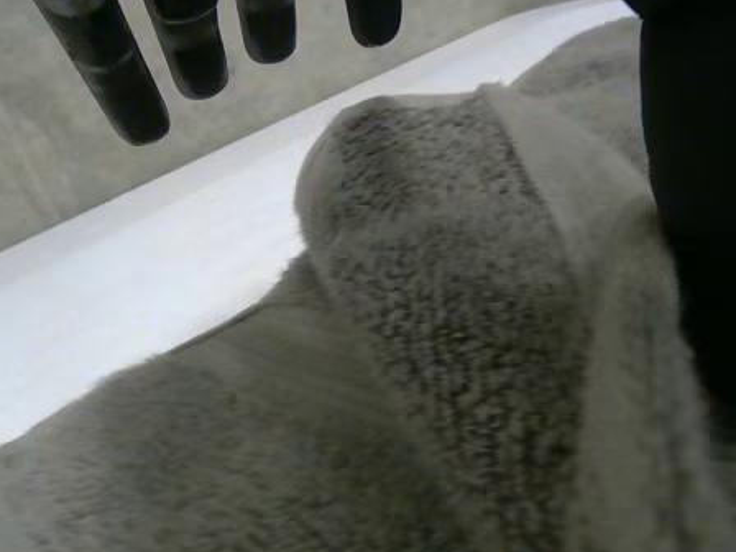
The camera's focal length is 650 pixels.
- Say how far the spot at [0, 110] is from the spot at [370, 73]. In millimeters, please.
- Around 393 millimeters.
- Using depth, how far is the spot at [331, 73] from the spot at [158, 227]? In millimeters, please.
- Around 348 millimeters.
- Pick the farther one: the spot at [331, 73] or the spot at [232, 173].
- The spot at [331, 73].
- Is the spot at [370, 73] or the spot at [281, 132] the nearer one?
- The spot at [281, 132].
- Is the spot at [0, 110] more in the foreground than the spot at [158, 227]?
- No.
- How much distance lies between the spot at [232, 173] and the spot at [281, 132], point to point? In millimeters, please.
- Around 119 millimeters.
